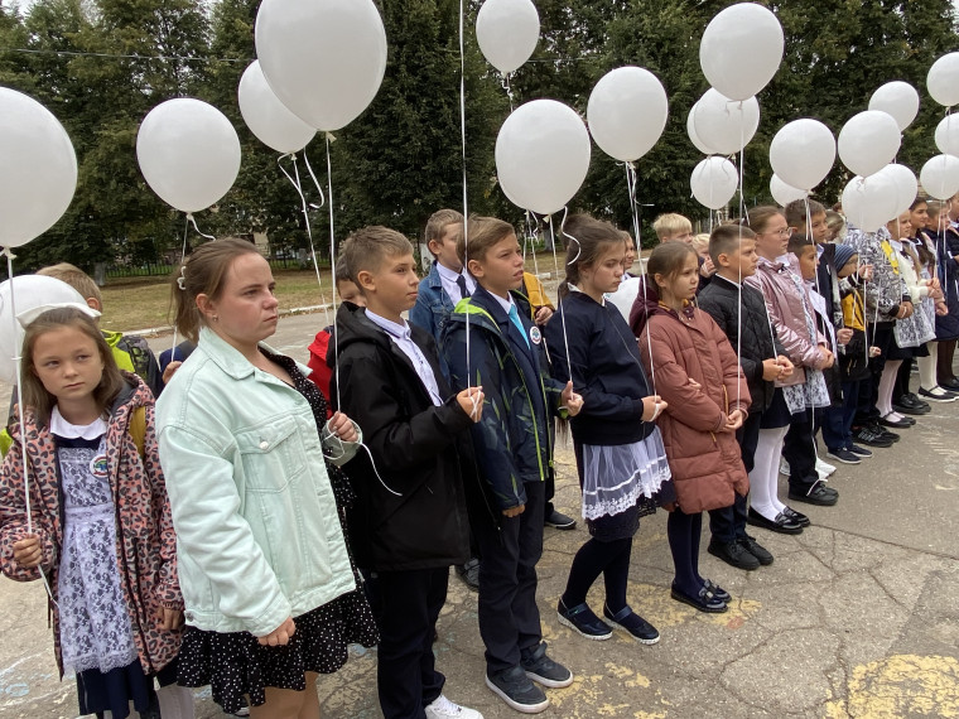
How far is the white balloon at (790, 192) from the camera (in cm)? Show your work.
Opposite edges: (771, 177), (806, 197)
Physical size ≈ 37.4 cm
Size in pixels = sqrt((806 - 771)^2 + (197 - 177)^2) = 40 px
Focal length ≈ 650 px
Depth = focal length * physical size / size in pixels = 650 * 37.4 / 40 = 607.8 cm
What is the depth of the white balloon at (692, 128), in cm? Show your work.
Opposite edges: (690, 107), (710, 155)
Physical size ≈ 35.4 cm
Size in pixels = sqrt((710 - 690)^2 + (155 - 107)^2) = 52 px
Depth = focal length * physical size / size in pixels = 650 * 35.4 / 52 = 442.5 cm
